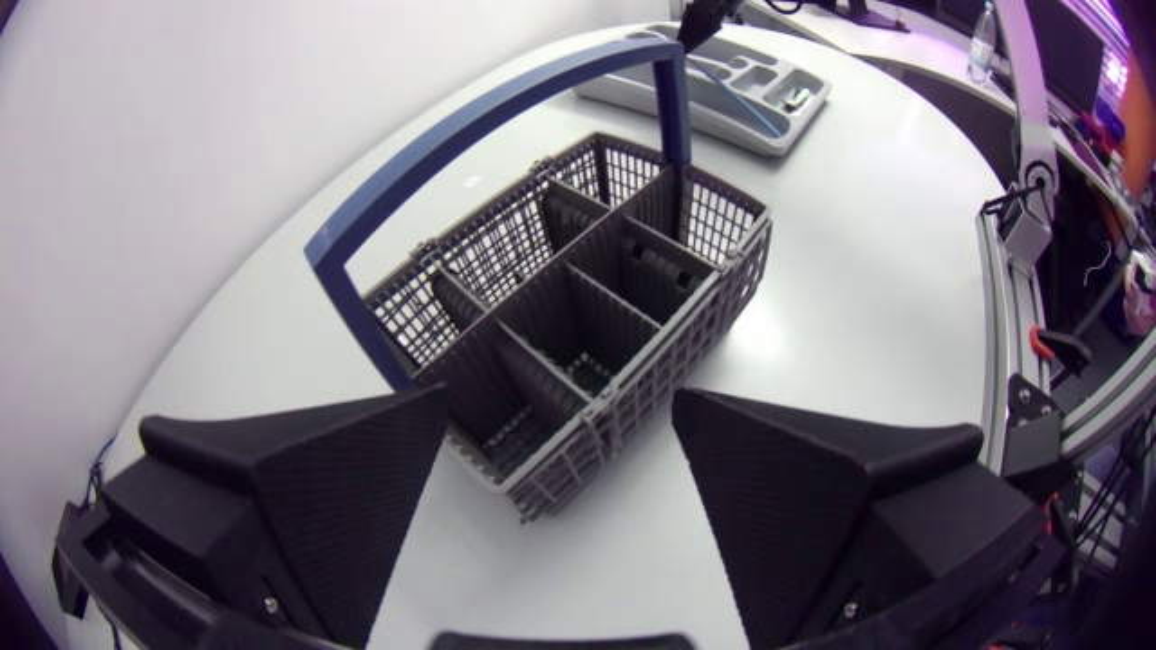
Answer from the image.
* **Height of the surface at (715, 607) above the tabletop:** 0.0 inches
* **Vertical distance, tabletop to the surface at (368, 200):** 8.2 inches
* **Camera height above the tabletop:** 11.0 inches
